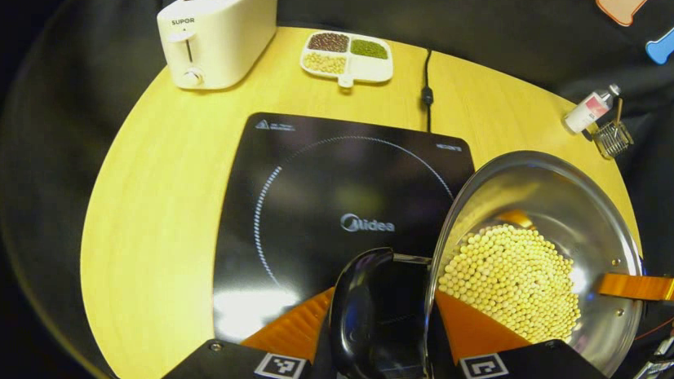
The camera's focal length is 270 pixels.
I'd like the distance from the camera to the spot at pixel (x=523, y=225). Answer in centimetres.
19.3 cm
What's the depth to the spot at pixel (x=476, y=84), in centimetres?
43.1 cm
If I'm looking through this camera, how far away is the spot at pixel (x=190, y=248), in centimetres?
23.1 cm
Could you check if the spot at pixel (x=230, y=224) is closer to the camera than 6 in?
No
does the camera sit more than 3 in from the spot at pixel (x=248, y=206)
Yes
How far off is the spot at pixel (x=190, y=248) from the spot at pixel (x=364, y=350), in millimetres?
211 mm
